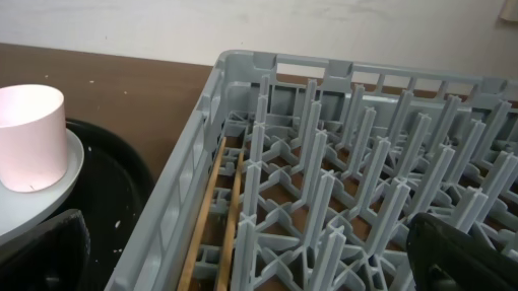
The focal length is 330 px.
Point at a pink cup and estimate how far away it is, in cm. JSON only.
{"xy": [3, 133], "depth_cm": 26.4}
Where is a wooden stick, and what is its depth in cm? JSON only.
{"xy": [190, 261], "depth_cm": 24.8}
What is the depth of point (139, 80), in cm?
55.8
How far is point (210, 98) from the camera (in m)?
0.31
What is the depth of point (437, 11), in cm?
53.8
